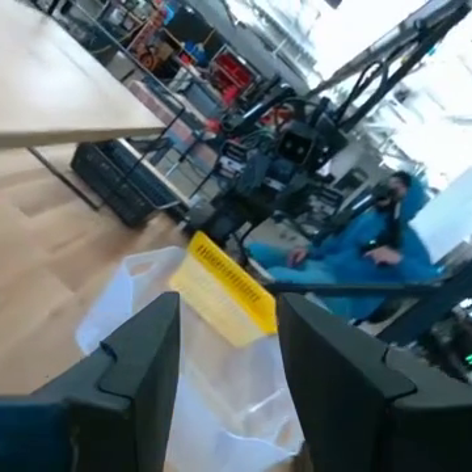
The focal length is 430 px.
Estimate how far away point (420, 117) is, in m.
3.531
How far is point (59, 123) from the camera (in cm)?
26.7
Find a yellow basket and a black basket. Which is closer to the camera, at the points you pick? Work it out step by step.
Yellow basket: pixel (214, 283), depth ≈ 53.7 cm
Black basket: pixel (135, 194), depth ≈ 60.1 cm
Comparison: 53.7 < 60.1
Answer: yellow basket
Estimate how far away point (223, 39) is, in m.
3.276
